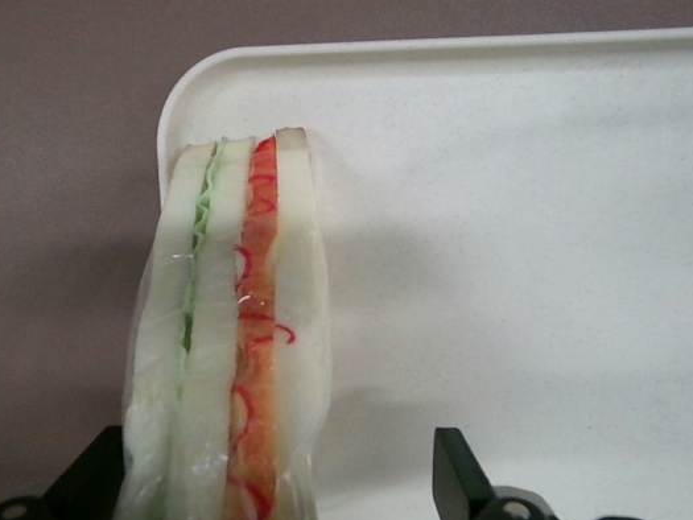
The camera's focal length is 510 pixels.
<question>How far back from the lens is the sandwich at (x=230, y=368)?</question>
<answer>Approx. 13.0 cm</answer>
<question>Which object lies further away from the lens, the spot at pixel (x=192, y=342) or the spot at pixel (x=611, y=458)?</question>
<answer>The spot at pixel (x=611, y=458)</answer>
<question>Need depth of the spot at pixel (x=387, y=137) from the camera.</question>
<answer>Approx. 19.2 cm</answer>
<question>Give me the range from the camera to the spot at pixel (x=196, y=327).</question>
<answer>Approx. 13.6 cm</answer>
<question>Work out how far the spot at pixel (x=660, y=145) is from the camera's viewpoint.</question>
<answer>Approx. 18.8 cm</answer>
